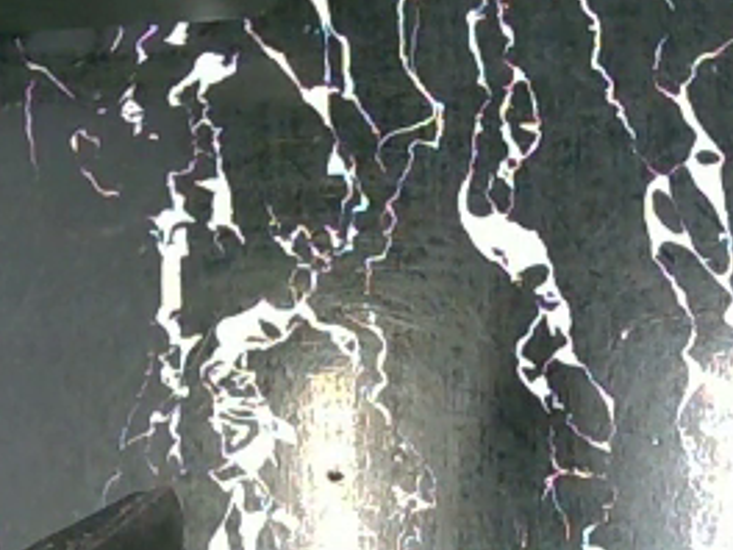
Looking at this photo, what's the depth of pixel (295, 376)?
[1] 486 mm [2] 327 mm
2
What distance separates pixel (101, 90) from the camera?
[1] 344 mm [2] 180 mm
1
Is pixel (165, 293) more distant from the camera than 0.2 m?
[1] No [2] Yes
2
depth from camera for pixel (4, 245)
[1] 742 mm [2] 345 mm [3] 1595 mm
2
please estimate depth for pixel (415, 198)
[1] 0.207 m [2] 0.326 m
2
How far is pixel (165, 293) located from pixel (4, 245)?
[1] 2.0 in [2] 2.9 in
1
